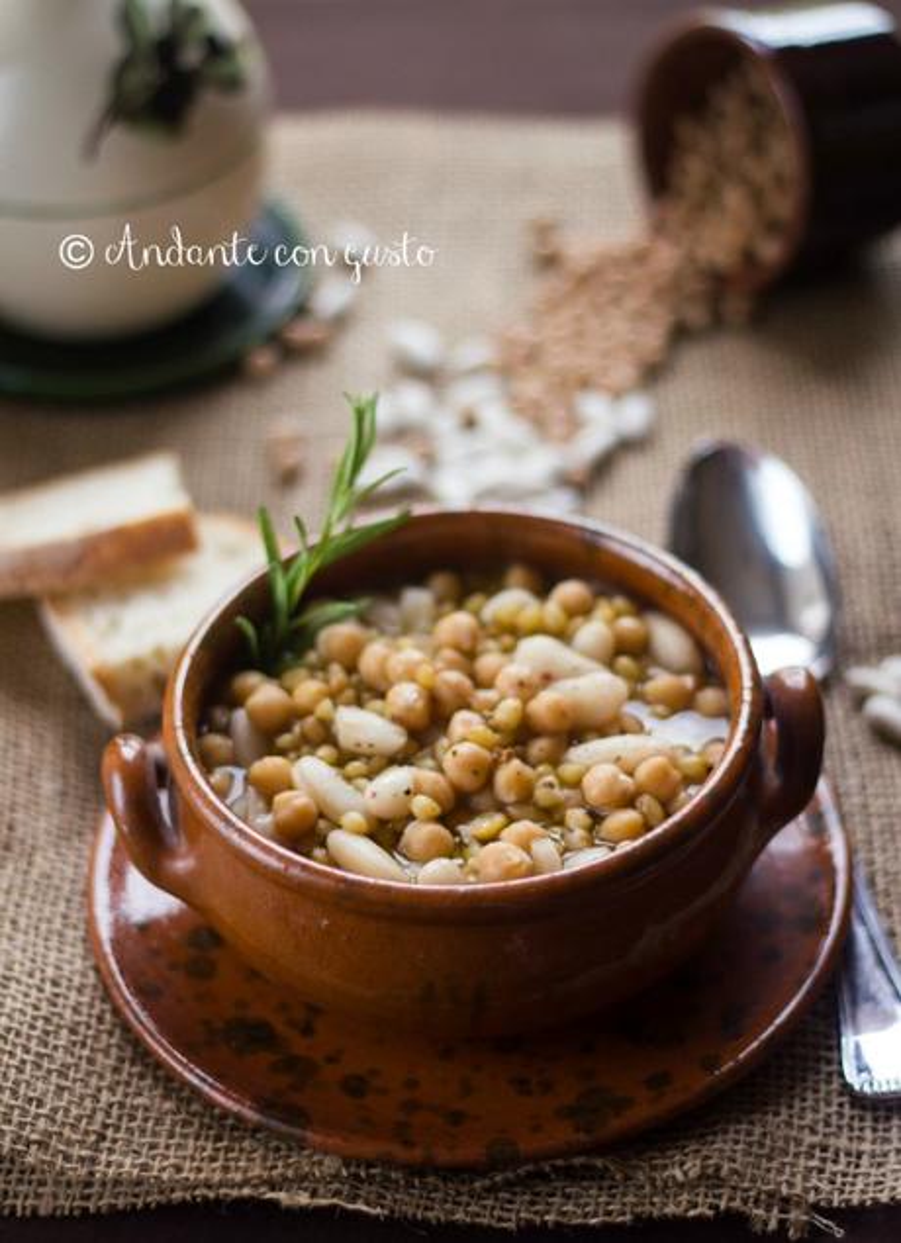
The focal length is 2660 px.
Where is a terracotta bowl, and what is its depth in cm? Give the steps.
Pixel: (474, 922)
Edges: (145, 875), (815, 764)
Span in the image = sqrt((815 - 145)**2 + (875 - 764)**2) = 679 px
Actual span ~ 14.3 cm
Distance = focal length * actual span / span in the image = 2660 * 14.3 / 679 = 56.0 cm
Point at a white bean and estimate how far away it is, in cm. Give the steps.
Pixel: (617, 750)
Edges: (565, 756), (670, 746)
Span in the image = sqrt((670 - 565)**2 + (756 - 746)**2) = 105 px
Actual span ~ 2.3 cm
Distance = focal length * actual span / span in the image = 2660 * 2.3 / 105 = 58.3 cm
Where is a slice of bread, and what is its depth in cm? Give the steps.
Pixel: (147, 619)
Edges: (79, 682), (251, 523)
Span in the image = sqrt((251 - 79)**2 + (682 - 523)**2) = 234 px
Actual span ~ 6.3 cm
Distance = focal length * actual span / span in the image = 2660 * 6.3 / 234 = 71.6 cm
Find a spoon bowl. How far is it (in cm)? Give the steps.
Pixel: (760, 552)
Edges: (704, 443), (825, 676)
Span in the image = sqrt((825 - 704)**2 + (676 - 443)**2) = 263 px
Actual span ~ 7.3 cm
Distance = focal length * actual span / span in the image = 2660 * 7.3 / 263 = 73.8 cm
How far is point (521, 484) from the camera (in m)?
0.790
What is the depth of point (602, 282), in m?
0.878
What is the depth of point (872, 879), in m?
0.642
